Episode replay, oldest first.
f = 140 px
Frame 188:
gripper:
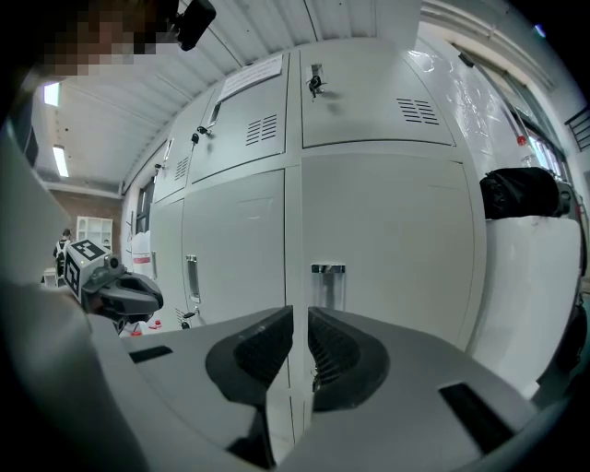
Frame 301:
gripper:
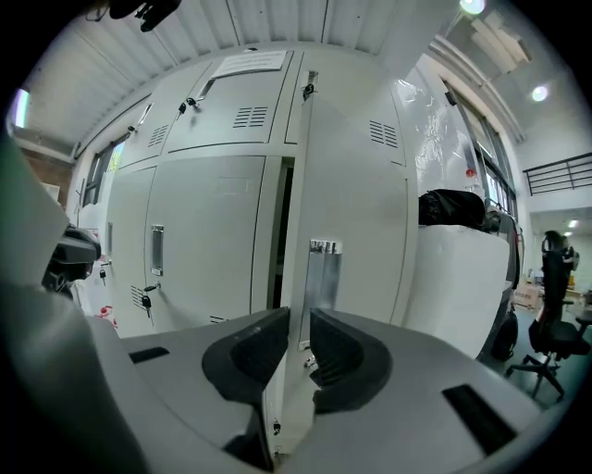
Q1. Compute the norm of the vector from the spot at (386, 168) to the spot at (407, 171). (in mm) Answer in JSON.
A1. {"answer_mm": 59}

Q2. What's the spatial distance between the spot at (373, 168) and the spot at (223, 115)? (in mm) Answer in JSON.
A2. {"answer_mm": 354}

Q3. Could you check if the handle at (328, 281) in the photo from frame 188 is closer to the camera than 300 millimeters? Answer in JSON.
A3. {"answer": true}

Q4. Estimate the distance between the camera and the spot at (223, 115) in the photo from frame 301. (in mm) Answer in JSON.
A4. {"answer_mm": 241}

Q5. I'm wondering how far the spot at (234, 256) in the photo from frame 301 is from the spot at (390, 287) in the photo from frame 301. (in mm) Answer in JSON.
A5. {"answer_mm": 309}

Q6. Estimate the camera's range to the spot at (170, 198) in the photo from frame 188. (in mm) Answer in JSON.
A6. {"answer_mm": 340}

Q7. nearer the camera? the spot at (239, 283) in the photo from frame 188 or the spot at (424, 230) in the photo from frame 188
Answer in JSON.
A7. {"answer": "spot at (424, 230) in the photo from frame 188"}

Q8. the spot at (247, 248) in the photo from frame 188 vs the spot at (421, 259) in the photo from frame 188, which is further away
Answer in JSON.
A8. {"answer": "spot at (247, 248) in the photo from frame 188"}

